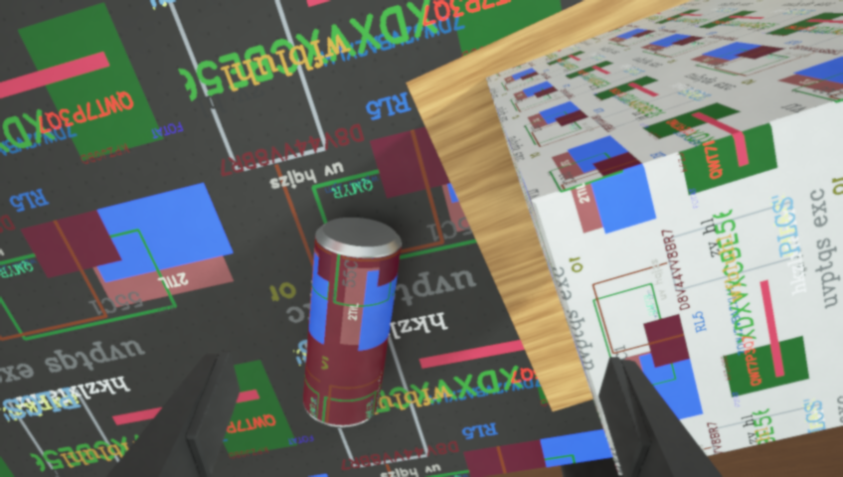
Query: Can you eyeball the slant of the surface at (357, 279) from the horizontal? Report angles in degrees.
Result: 11°.
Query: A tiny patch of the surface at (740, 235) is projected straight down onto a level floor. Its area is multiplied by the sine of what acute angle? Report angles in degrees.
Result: 90°.
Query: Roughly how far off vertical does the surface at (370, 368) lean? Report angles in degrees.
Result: 45°.
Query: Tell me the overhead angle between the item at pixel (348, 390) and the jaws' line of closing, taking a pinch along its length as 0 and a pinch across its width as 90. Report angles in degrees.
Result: 83°.
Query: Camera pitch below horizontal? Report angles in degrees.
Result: 67°.
